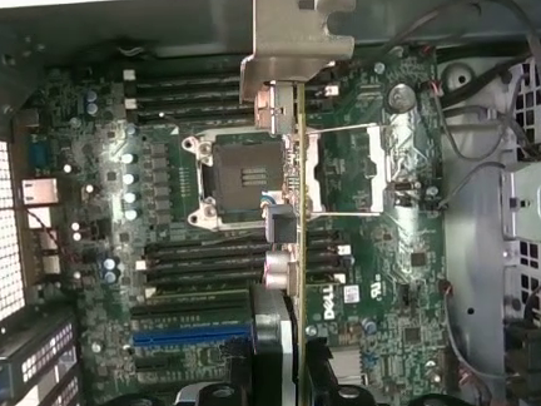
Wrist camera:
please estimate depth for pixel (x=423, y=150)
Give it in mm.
379 millimetres.
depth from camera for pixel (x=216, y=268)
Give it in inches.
14.6 inches.
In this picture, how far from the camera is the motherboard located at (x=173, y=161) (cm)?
36.8 centimetres.
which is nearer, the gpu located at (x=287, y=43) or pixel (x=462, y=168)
The gpu located at (x=287, y=43).
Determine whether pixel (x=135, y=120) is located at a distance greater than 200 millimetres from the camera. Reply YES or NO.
YES.
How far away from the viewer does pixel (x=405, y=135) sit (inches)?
14.9 inches.
